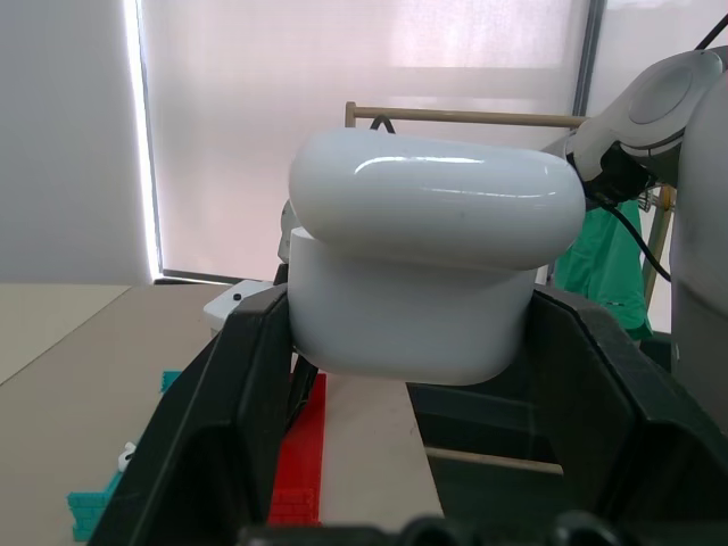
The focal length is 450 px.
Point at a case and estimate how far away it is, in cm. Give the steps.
Pixel: (428, 273)
Opposite edges: (291, 244), (535, 273)
Span in the image = sqrt((535 - 291)**2 + (273 - 244)**2) = 246 px
Actual span ~ 4.8 cm
Distance from the camera = focal length * actual span / span in the image = 450 * 4.8 / 246 = 8.8 cm
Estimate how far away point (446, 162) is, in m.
0.074
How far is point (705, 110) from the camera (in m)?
0.270
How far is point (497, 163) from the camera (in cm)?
7.5
